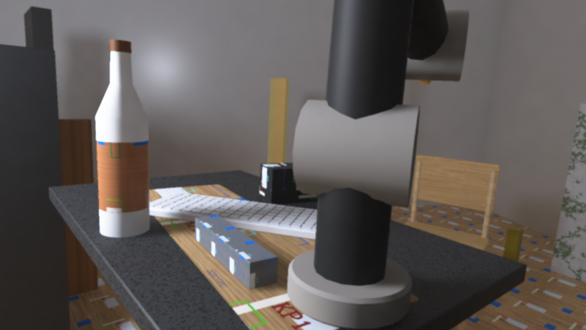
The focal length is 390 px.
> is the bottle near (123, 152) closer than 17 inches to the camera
No.
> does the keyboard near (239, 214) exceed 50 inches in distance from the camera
No.
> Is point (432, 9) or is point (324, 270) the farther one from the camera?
Point (432, 9).
